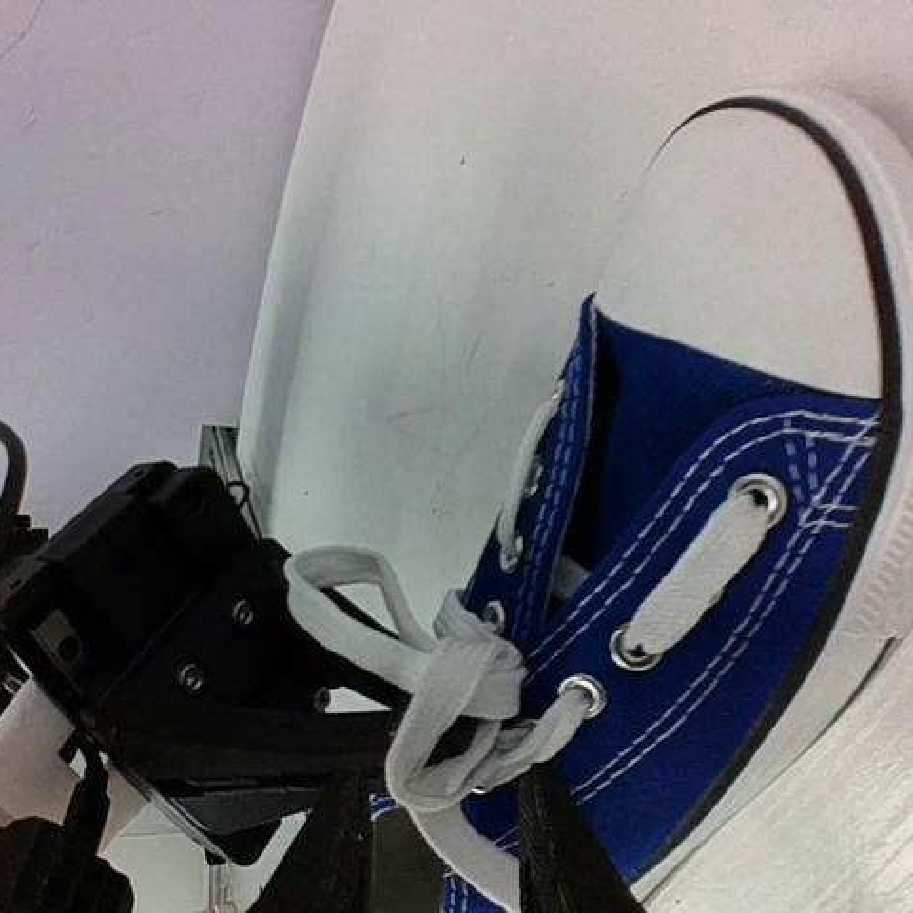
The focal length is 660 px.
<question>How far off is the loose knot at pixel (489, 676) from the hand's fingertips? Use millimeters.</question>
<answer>25 mm</answer>
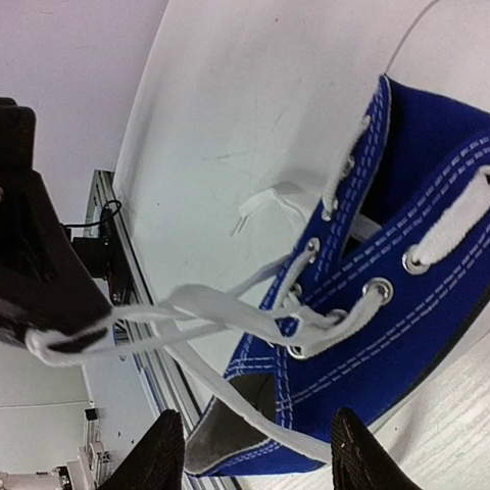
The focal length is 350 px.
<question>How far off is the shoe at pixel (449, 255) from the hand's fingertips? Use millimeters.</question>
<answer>74 mm</answer>
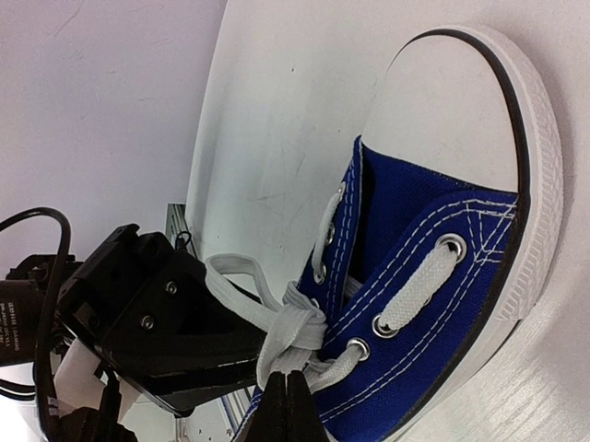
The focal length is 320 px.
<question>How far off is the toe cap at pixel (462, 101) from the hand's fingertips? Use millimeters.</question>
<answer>100 mm</answer>
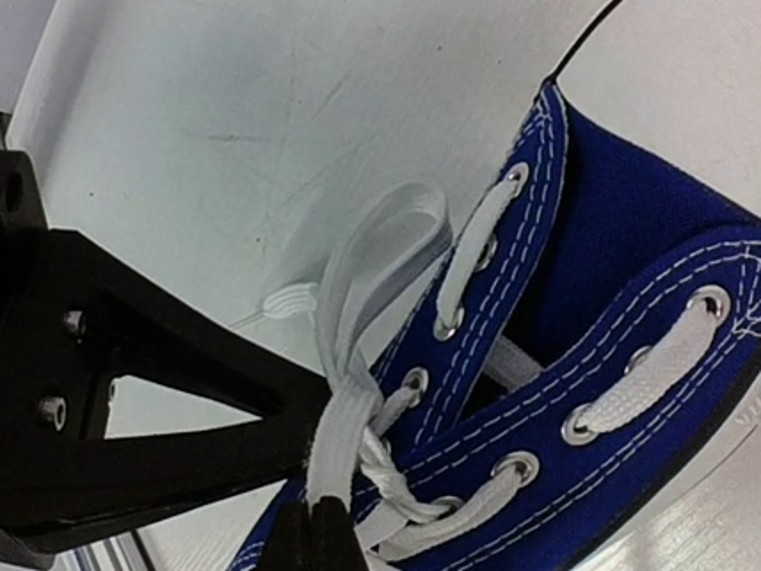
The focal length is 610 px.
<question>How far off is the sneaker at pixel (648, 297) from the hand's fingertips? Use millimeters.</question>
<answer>70 mm</answer>
